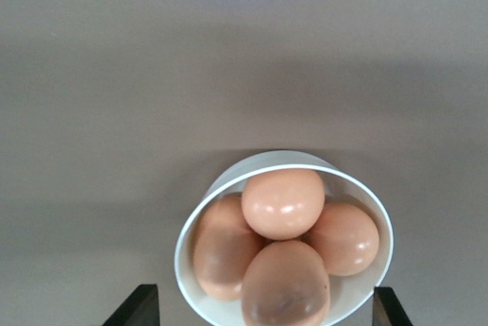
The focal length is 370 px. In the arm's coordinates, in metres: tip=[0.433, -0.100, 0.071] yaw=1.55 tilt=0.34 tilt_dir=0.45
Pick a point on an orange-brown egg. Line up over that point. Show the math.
Orange-brown egg: at (227, 245)
Spot straight below the gripper: (268, 294)
Error right in the picture ≈ -0.018 m
Error up in the picture ≈ 0.006 m
Picture right, in the arm's axes = (cos(yaw), sin(yaw)) = (cos(1.55), sin(1.55)) = (0.021, 1.000)
Picture up, in the arm's axes = (-sin(yaw), cos(yaw)) = (-1.000, 0.021)
Move = error right × picture right + error up × picture up = -0.018 × (0.021, 1.000) + 0.006 × (-1.000, 0.021) = (-0.006, -0.018) m
Target = tip + move = (0.433, -0.100) + (-0.006, -0.018) = (0.427, -0.118) m
Length of the move = √((-0.006)² + (-0.018)²) = 0.019 m
Lined up to begin with (within 0.02 m)? 0.019 < 0.02, so yes
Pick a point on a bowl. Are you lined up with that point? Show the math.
Bowl: at (350, 291)
Spot straight below the gripper: (268, 294)
Error right in the picture ≈ 0.051 m
Error up in the picture ≈ -0.039 m
Picture right, in the arm's axes = (cos(yaw), sin(yaw)) = (cos(1.55), sin(1.55)) = (0.021, 1.000)
Picture up, in the arm's axes = (-sin(yaw), cos(yaw)) = (-1.000, 0.021)
Move = error right × picture right + error up × picture up = 0.051 × (0.021, 1.000) + (-0.039) × (-1.000, 0.021) = (0.040, 0.050) m
Target = tip + move = (0.433, -0.100) + (0.040, 0.050) = (0.473, -0.050) m
Length of the move = √(0.040² + 0.050²) = 0.064 m
Lined up (within 0.02 m)? 0.064 ≥ 0.02, so no
